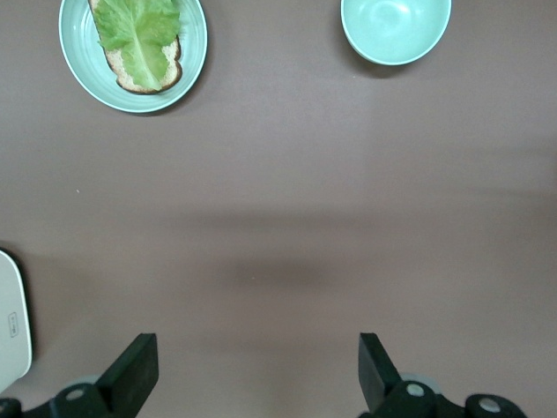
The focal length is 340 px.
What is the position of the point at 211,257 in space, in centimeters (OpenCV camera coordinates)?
(-10.6, 7.7, 53.8)

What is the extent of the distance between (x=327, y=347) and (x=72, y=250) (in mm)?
442

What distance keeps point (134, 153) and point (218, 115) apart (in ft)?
0.46

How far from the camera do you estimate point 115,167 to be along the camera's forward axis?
51.7 centimetres

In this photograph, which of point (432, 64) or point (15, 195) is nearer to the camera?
point (432, 64)

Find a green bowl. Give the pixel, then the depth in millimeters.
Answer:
(397,26), 458 millimeters

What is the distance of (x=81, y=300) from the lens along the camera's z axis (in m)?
0.56

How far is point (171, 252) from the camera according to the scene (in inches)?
21.22

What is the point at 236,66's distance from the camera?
1.588 feet

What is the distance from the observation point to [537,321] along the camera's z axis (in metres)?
0.54

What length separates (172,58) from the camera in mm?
469

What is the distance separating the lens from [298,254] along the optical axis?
1.745ft

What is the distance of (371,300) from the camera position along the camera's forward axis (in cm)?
54.4

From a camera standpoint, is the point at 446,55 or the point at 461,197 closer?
the point at 446,55

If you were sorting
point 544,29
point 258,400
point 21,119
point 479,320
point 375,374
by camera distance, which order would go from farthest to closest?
point 258,400
point 479,320
point 21,119
point 544,29
point 375,374

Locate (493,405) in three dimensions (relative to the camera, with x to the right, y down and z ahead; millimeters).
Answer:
(59, 54, 93)

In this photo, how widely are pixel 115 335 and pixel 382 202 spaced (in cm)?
49.0

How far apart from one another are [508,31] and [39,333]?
33.82 inches
